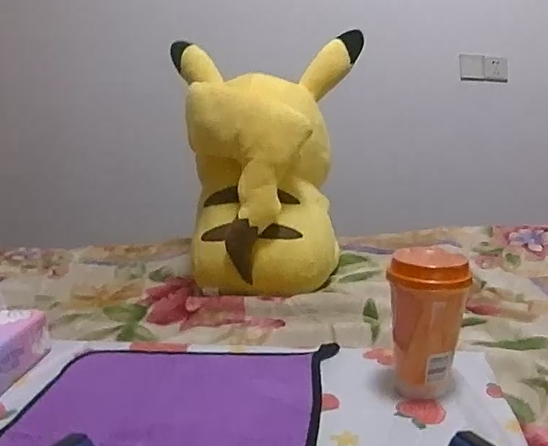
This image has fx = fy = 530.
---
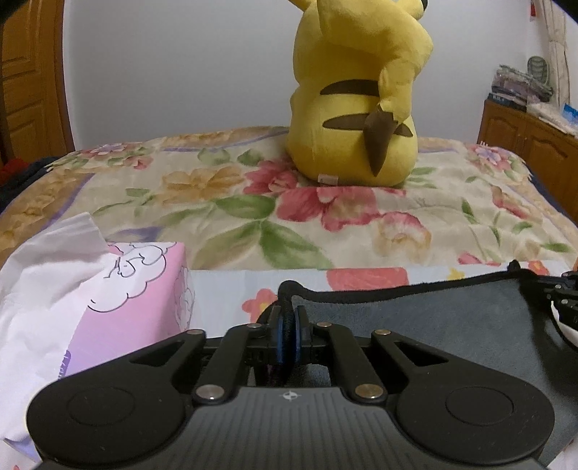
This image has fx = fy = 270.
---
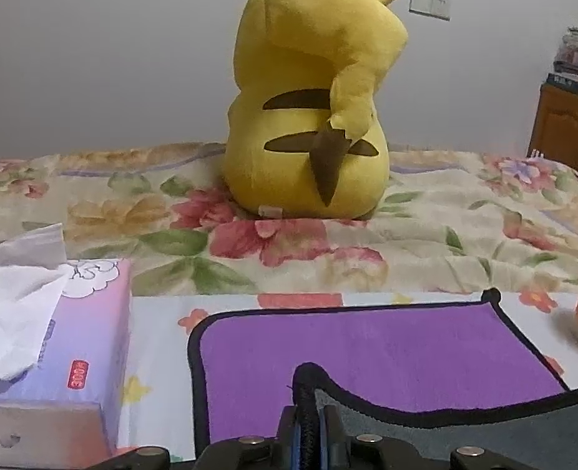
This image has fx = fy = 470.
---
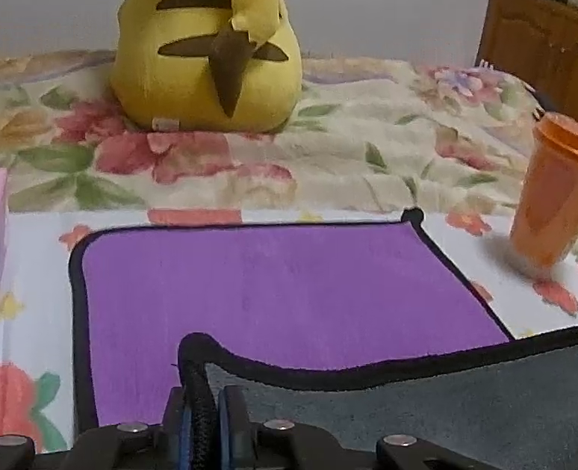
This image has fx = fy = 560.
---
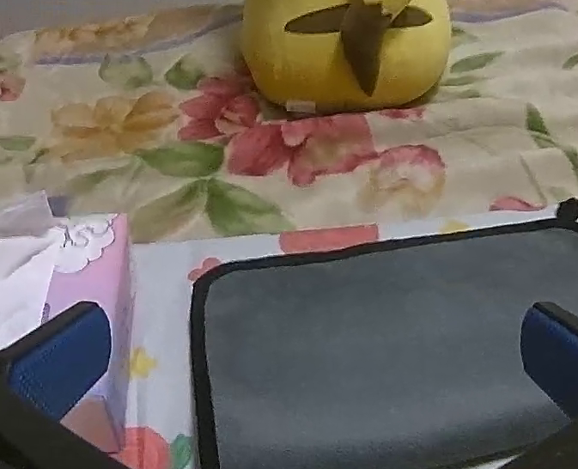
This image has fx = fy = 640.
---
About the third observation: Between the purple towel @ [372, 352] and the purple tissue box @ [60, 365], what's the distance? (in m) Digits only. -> 0.23
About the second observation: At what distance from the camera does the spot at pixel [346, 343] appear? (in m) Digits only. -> 0.09
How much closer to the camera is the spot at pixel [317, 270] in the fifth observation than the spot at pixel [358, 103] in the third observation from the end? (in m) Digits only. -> 0.10
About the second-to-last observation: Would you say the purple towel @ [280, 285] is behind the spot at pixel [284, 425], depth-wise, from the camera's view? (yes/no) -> yes
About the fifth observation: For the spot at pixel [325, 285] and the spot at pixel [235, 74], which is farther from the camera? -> spot at pixel [235, 74]
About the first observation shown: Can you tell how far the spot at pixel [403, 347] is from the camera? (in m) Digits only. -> 0.48
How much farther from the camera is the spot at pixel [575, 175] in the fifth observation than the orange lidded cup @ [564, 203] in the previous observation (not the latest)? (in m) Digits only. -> 0.14
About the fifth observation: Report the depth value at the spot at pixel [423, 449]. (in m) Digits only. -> 0.32
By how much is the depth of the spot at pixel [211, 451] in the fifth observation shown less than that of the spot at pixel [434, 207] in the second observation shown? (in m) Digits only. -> 0.07
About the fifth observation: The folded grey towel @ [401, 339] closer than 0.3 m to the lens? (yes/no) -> no
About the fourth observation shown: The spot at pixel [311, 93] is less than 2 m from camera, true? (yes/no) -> yes
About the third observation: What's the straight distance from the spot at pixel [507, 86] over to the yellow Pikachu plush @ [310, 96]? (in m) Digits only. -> 1.49
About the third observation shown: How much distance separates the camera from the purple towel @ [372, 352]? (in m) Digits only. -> 0.34
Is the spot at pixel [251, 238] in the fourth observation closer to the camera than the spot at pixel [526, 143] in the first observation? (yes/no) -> yes
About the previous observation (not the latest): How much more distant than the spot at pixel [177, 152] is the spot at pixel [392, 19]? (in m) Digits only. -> 1.20
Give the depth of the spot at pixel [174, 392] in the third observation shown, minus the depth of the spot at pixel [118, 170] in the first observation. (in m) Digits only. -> -1.60
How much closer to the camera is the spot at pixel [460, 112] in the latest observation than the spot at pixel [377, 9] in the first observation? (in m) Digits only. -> 1.03
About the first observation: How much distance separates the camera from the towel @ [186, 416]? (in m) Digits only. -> 0.46
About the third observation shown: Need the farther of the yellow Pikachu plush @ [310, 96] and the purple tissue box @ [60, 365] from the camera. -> yellow Pikachu plush
